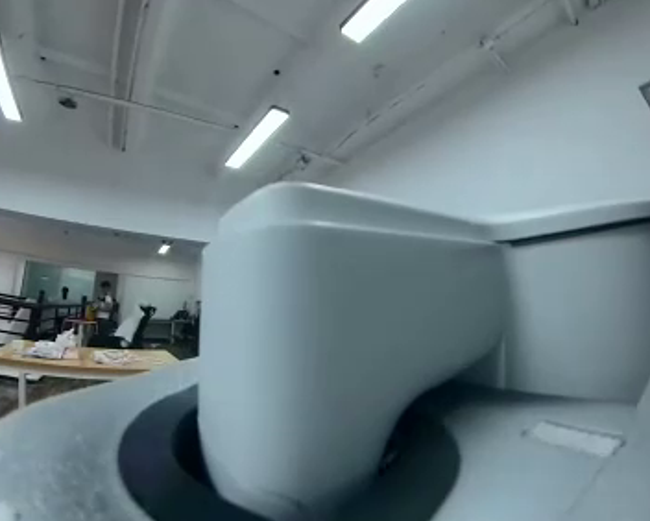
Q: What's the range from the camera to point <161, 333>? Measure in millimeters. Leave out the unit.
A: 4964
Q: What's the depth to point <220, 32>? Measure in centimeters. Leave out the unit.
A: 175.6
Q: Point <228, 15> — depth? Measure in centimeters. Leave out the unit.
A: 161.8
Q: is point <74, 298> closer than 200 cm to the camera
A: no
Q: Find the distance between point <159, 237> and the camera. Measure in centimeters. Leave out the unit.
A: 339.3
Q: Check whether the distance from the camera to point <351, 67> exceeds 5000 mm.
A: no
